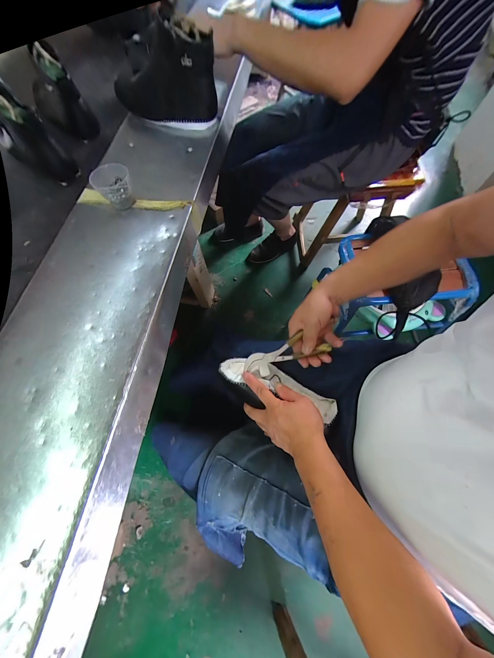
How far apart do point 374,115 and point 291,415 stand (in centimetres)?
81.3

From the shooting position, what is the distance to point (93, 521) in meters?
0.274

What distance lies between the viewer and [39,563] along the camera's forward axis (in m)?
0.259

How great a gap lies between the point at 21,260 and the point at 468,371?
2.315 ft

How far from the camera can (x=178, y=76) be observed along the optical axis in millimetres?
457

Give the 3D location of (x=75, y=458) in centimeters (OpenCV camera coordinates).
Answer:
(-21.3, 16.0, 29.1)

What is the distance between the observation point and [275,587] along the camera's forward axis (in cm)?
82.2

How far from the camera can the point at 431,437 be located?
0.230m

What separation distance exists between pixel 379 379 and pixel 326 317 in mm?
127

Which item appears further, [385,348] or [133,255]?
[385,348]

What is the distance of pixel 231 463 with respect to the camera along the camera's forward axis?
1.397 ft

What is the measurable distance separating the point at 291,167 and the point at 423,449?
0.810 m

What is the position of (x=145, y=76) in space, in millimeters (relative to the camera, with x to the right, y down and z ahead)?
(-201, -502, 465)

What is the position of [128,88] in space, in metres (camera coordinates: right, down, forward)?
(-0.244, -0.495, 0.482)

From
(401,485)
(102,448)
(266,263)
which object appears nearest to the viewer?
(401,485)

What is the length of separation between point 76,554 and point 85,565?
0.020 metres

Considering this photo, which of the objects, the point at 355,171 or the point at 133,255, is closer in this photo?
the point at 133,255

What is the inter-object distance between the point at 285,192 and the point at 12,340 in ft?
2.677

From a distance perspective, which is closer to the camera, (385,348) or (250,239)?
(385,348)

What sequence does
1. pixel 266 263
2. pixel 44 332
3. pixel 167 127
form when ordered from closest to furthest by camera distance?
pixel 44 332, pixel 167 127, pixel 266 263

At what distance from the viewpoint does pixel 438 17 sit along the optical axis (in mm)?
484

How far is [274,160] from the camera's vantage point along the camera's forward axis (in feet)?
2.524

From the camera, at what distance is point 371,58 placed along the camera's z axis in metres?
0.437
